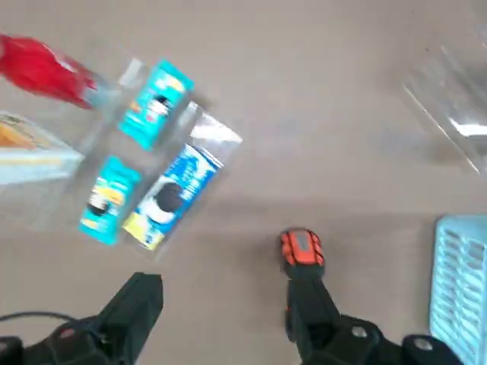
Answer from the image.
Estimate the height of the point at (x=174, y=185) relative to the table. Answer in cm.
8.5 cm
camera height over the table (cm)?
55.8 cm
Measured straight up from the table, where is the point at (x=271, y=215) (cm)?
0.0 cm
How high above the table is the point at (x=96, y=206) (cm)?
12.7 cm
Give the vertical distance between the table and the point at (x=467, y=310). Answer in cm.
11.4 cm
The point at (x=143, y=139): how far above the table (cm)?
11.7 cm
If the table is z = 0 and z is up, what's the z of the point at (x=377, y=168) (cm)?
0.0 cm
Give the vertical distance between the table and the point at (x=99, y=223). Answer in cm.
12.6 cm
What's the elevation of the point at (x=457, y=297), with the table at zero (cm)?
8.4 cm
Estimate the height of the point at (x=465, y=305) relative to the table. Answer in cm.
10.6 cm
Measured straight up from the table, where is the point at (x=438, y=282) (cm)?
2.2 cm
